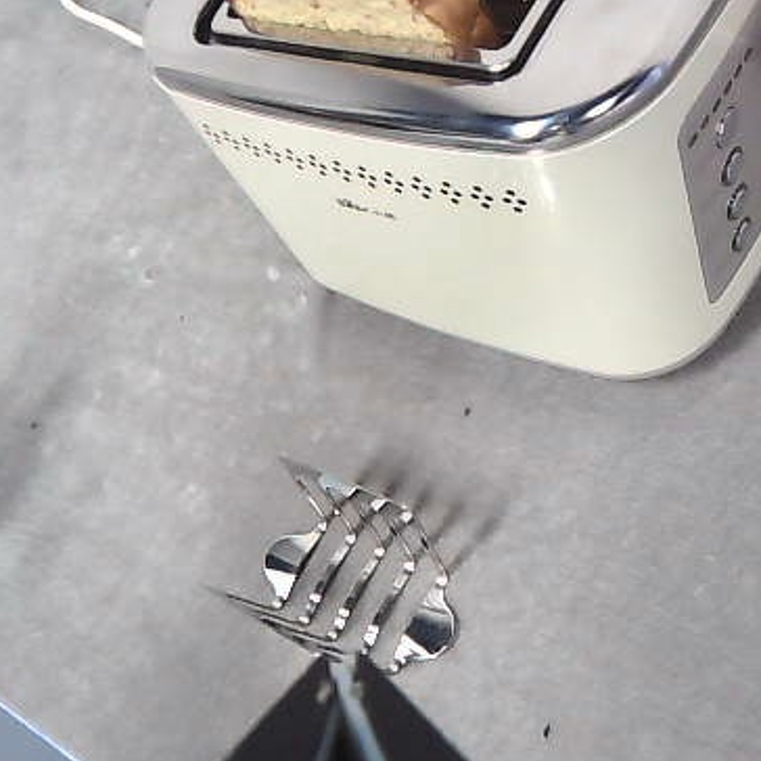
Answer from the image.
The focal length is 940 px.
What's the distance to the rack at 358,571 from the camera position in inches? 18.4 in
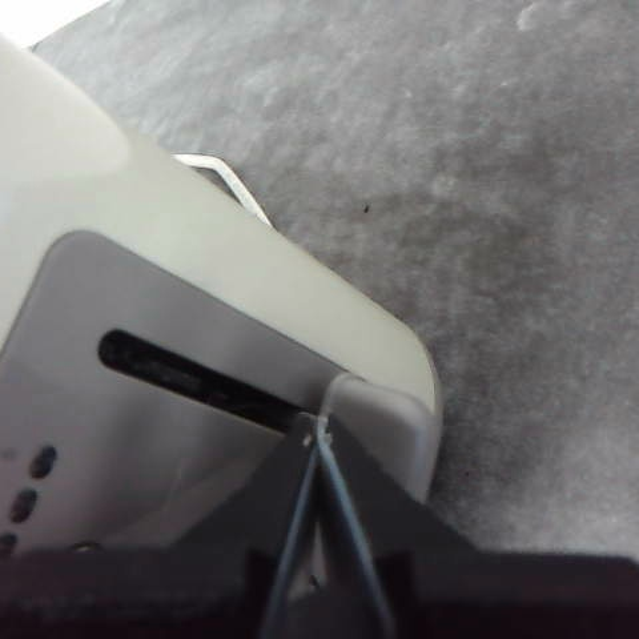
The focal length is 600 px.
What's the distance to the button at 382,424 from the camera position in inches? 6.4 in
